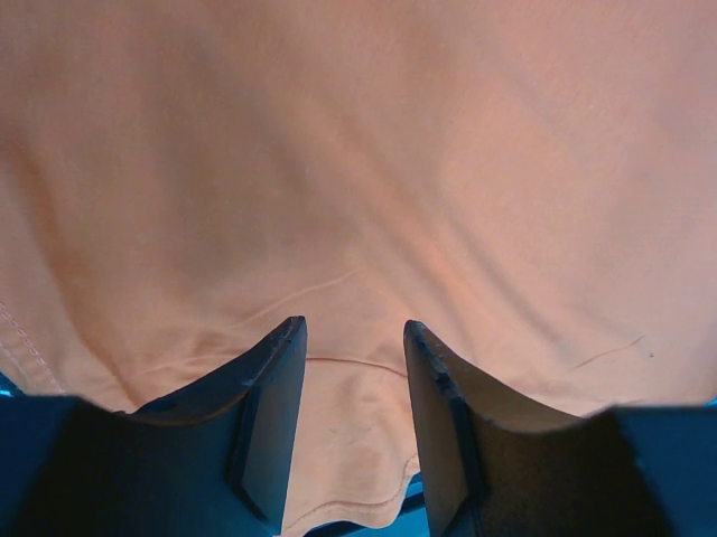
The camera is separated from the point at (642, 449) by 0.03 meters.
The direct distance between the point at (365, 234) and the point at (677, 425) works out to 0.15 meters.
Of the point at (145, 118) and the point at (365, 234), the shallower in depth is the point at (145, 118).
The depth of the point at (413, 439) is 0.26 meters.
